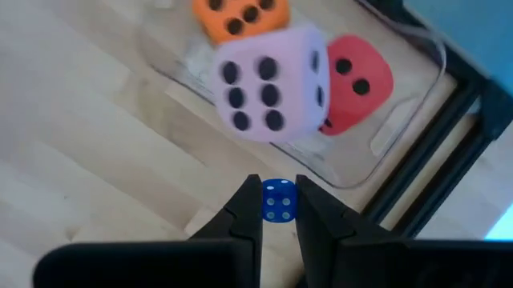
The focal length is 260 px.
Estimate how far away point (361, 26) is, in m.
0.338
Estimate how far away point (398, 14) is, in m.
0.321
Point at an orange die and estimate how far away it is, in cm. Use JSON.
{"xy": [239, 16], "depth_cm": 24.6}
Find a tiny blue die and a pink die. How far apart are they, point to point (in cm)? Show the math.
Tiny blue die: at (279, 199), depth ≈ 9.5 cm
Pink die: at (268, 84), depth ≈ 20.7 cm
Gap across the image ≈ 6.8 cm
Depth gap = 20.7 − 9.5 = 11.2 cm
Distance = √(gap across the image² + depth gap²) = √(6.8² + 11.2²) = 13.1 cm
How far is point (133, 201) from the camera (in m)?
0.347
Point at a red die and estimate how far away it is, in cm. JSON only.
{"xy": [358, 80], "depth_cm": 27.0}
